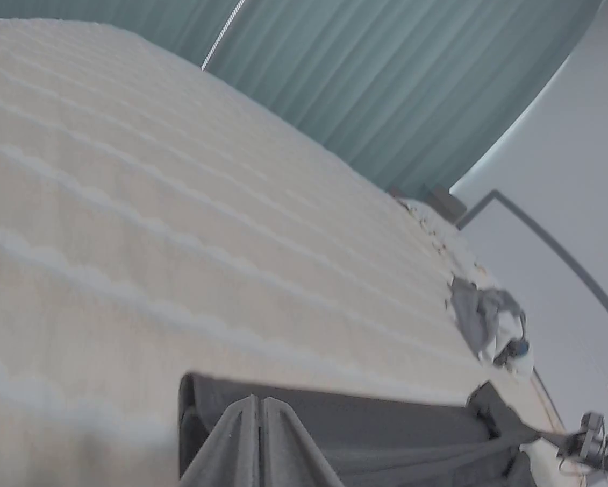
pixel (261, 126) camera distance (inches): 28.9
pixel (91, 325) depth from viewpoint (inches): 4.7
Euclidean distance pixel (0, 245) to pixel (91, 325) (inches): 3.0
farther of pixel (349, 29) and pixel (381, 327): pixel (349, 29)
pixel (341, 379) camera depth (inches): 8.9
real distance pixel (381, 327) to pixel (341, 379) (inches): 5.3
